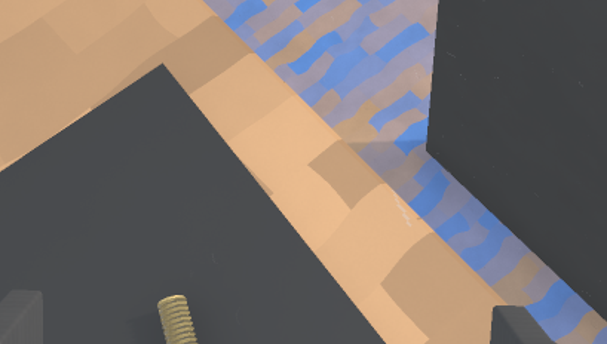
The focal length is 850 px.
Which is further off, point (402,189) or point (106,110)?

Point (402,189).

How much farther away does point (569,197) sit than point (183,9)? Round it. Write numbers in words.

Forty-four centimetres.

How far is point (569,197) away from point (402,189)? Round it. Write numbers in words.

Twenty-two centimetres.

